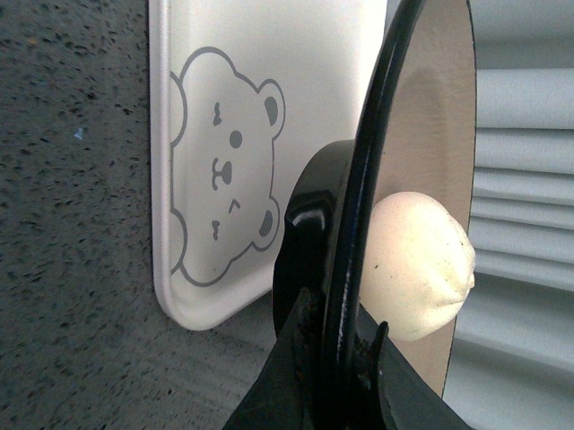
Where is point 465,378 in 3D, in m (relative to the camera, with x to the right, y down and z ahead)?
(0.207, 0.186, 0.412)

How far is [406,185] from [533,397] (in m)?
0.356

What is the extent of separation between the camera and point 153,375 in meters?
0.157

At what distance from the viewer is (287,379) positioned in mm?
64

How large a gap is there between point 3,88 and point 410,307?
14.2 cm

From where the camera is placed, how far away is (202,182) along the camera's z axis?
0.524 feet

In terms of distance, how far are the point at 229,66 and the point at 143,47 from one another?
0.045m

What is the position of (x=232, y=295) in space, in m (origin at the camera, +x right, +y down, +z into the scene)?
(-0.029, 0.040, 0.189)

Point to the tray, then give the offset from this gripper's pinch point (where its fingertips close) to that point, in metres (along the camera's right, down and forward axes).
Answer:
(296,55), offset (-0.002, -0.124, 0.119)

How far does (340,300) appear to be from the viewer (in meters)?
0.066

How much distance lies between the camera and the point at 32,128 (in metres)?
0.100

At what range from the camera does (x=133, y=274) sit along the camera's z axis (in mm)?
138

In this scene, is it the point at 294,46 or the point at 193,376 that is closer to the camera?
the point at 193,376

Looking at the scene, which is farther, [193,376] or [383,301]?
[193,376]

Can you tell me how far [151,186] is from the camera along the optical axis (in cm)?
14.0

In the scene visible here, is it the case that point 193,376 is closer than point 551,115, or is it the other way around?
point 193,376

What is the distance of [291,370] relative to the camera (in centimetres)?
6.6

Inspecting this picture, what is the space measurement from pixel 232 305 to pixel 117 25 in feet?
0.427
